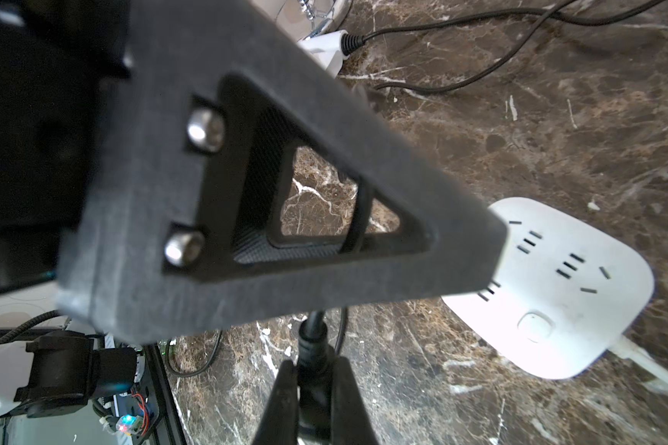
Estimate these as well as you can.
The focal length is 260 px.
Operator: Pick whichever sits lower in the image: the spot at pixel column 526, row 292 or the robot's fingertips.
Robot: the robot's fingertips
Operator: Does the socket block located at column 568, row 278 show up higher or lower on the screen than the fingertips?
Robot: higher
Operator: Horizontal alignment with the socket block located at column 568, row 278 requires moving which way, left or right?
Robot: right
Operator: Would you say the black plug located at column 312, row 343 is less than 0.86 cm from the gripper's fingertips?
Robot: nope
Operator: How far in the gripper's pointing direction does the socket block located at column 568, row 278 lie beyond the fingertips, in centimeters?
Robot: 7.5 cm
